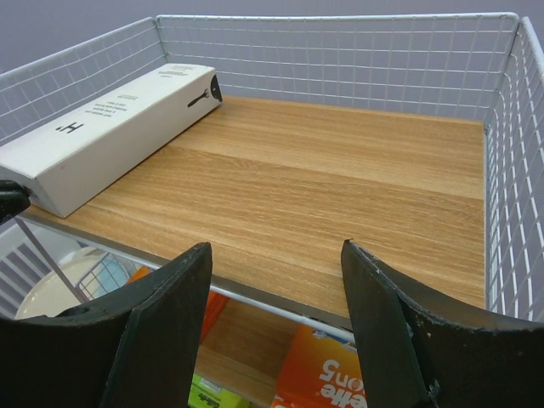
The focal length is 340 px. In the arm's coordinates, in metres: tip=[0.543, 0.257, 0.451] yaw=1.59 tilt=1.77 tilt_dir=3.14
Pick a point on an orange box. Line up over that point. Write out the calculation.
Orange box: at (320, 376)
Going straight down, the gripper lands at: (279, 269)
Gap right in the image: about 0.015 m
Gap up in the image: about 0.013 m (as if seen from straight overhead; perspective puts the point's pixel below the landing spot)
Image right, in the arm's axes = (cos(yaw), sin(yaw)) = (cos(1.59), sin(1.59)) = (-0.019, 1.000)
Image up, in the arm's axes = (-sin(yaw), cos(yaw)) = (-1.000, -0.019)
Move = gap right * image right + gap up * image up = 0.015 * (-0.019, 1.000) + 0.013 * (-1.000, -0.019) = (-0.013, 0.015) m
Target = tip + move = (0.543, 0.257) + (-0.013, 0.015) = (0.530, 0.272) m
Distance to move = sqrt((-0.013)^2 + 0.015^2) = 0.01985 m
Lined up before the move (within 0.02 m)? 0.01985 < 0.02, so yes
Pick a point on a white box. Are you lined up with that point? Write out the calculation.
White box: at (70, 157)
Going straight down, the gripper lands at: (279, 269)
Gap right in the image: about -0.121 m
Gap up in the image: about 0.066 m
Image right, in the arm's axes = (cos(yaw), sin(yaw)) = (cos(1.59), sin(1.59)) = (-0.019, 1.000)
Image up, in the arm's axes = (-sin(yaw), cos(yaw)) = (-1.000, -0.019)
Move = gap right * image right + gap up * image up = -0.121 * (-0.019, 1.000) + 0.066 * (-1.000, -0.019) = (-0.064, -0.122) m
Target = tip + move = (0.543, 0.257) + (-0.064, -0.122) = (0.479, 0.135) m
Distance to move = sqrt((-0.064)^2 + (-0.122)^2) = 0.138 m
Lined up (within 0.02 m)? 0.138 >= 0.02, so no
